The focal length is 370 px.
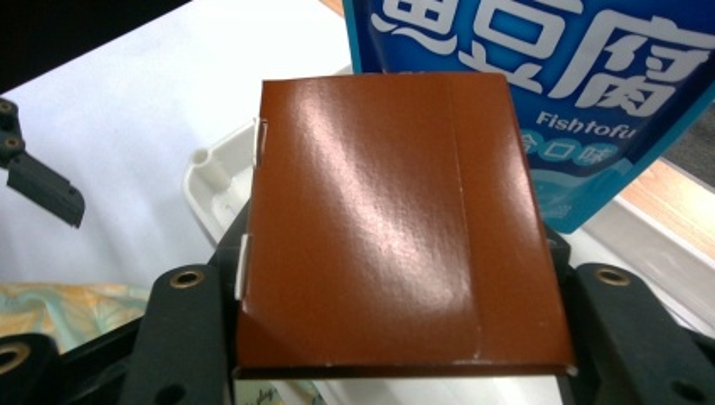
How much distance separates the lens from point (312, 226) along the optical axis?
7.5 cm

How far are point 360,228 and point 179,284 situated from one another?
3.7cm

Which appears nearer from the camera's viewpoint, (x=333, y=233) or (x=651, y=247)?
(x=333, y=233)

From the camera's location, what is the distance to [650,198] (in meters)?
0.280

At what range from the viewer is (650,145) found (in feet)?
0.509

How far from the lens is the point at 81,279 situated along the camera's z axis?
0.871ft

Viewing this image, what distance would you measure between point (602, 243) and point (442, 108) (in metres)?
0.216

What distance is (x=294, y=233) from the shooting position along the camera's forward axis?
75mm

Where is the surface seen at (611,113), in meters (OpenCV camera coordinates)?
(0.098, -0.034, 0.140)

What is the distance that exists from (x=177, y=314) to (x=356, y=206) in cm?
3.8

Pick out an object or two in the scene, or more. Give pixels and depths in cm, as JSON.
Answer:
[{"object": "blue snack pouch", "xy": [538, 93], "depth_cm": 14.6}]

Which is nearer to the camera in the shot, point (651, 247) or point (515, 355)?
point (515, 355)

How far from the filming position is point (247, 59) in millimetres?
367

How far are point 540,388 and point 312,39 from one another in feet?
1.155

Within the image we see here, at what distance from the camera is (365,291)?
68 mm

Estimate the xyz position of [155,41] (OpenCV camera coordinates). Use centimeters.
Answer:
(-21.8, -17.5, 39.6)

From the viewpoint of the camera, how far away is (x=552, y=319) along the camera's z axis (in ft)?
0.214

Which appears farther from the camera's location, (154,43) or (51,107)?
(154,43)
